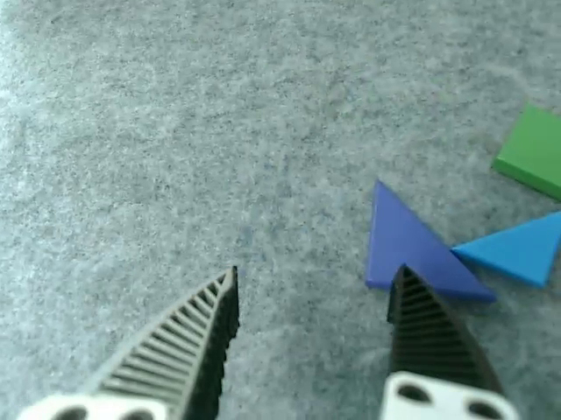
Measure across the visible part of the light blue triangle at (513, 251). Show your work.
Real size ≈ 1.9 cm
Opposite edges: (506, 229), (524, 282)
Size in pixels = √((524 − 506)² + (282 − 229)²) = 56 px
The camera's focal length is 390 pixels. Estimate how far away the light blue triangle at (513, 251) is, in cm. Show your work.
Depth = focal length × real size / size in pixels = 390 × 1.9 / 56 = 13.2 cm
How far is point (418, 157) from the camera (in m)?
0.167
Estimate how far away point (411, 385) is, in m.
0.076
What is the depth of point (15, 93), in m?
0.225
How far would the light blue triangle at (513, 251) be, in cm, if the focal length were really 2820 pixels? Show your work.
Depth = focal length × real size / size in pixels = 2820 × 1.9 / 56 = 95.7 cm
